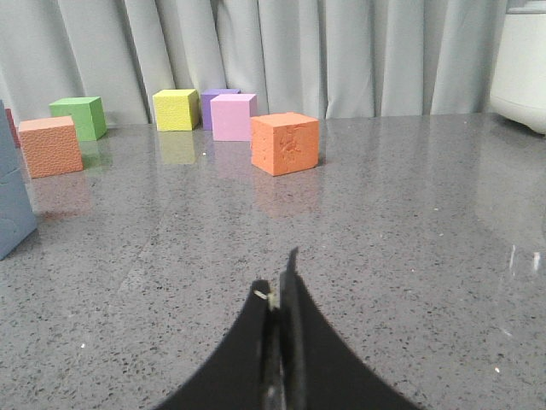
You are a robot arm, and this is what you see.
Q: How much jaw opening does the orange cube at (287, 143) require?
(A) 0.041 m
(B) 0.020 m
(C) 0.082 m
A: C
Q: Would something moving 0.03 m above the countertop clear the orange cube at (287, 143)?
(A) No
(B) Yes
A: A
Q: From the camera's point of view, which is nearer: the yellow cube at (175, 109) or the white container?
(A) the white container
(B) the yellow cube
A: A
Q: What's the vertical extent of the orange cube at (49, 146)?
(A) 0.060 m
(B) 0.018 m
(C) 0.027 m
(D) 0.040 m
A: A
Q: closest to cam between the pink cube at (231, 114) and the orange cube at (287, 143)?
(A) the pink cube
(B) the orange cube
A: B
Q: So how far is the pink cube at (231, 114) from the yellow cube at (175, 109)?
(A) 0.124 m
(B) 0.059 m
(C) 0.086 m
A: A
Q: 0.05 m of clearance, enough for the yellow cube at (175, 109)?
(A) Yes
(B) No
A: B
